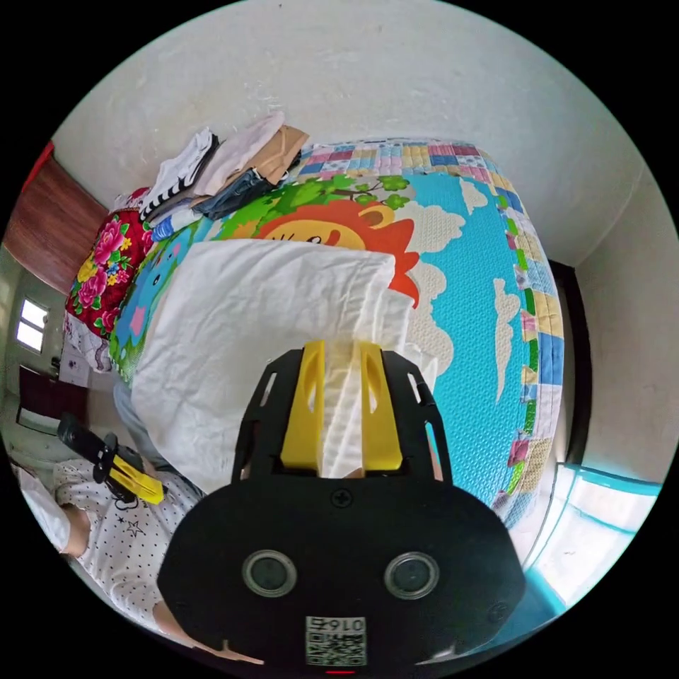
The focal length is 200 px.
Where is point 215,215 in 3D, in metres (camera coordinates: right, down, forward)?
(-0.549, -0.572, 0.653)

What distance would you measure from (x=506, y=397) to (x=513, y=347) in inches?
3.74

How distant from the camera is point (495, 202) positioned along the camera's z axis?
37.8cm

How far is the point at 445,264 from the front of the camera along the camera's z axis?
36.6cm

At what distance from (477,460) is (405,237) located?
18.71 inches

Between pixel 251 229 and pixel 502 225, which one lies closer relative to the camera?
pixel 502 225

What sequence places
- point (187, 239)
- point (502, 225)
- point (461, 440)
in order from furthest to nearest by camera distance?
point (187, 239) → point (502, 225) → point (461, 440)

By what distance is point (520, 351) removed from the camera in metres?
0.28

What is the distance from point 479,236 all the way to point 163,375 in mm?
879

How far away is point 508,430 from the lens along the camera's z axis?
0.840ft

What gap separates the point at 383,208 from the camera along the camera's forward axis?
45.4cm

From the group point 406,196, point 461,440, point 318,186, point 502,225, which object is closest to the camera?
point 461,440

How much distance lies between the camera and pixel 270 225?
0.55m

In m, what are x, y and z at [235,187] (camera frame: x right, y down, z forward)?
(-0.393, -0.593, 0.537)

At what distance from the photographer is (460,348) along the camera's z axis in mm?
317

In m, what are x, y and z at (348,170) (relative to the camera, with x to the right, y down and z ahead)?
(0.024, -0.658, 0.571)

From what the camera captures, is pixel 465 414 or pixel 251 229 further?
pixel 251 229

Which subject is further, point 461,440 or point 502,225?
point 502,225

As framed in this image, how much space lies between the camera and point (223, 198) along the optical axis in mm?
571

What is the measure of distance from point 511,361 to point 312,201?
686 mm

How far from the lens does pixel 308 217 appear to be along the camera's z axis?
0.51m

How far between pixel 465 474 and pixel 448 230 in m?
0.51

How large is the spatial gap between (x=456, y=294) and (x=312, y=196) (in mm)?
551
